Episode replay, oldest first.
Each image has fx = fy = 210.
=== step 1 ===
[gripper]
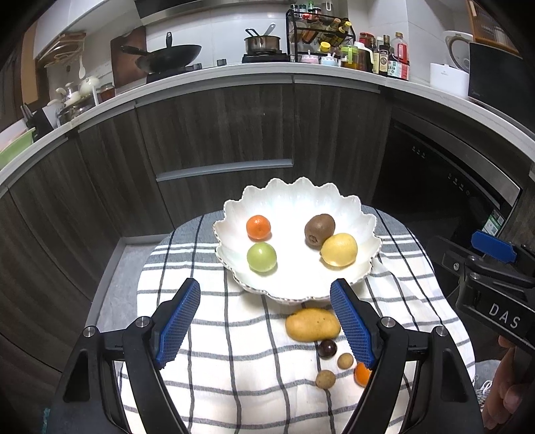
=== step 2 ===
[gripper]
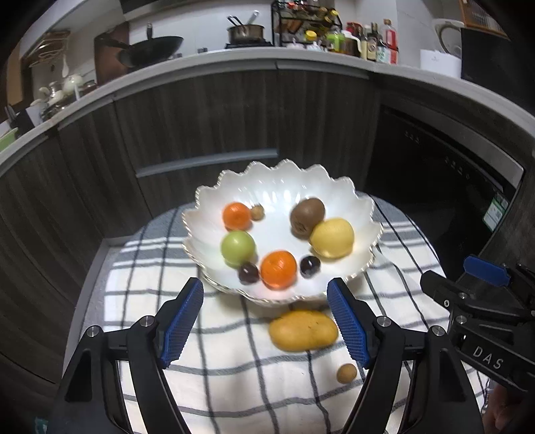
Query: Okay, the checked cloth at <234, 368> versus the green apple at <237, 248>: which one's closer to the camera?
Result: The checked cloth.
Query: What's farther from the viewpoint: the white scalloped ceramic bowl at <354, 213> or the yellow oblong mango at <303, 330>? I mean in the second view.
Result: The white scalloped ceramic bowl.
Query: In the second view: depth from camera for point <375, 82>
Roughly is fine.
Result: Roughly 0.56 metres.
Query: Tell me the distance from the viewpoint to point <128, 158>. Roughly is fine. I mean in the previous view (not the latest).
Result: Roughly 0.70 metres.
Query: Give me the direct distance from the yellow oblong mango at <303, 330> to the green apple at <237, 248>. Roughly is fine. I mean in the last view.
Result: Roughly 0.13 metres.
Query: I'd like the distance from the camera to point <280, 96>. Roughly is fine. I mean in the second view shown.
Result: Roughly 0.60 metres.
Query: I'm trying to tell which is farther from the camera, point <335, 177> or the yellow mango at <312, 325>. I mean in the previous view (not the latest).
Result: Point <335, 177>.
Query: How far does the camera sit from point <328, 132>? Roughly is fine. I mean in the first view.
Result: Roughly 0.71 metres.
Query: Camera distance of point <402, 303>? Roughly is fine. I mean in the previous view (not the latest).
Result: Roughly 0.28 metres.
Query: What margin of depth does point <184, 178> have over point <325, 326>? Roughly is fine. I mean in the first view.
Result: Roughly 0.56 metres.
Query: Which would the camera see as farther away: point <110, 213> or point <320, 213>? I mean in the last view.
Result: Point <110, 213>.
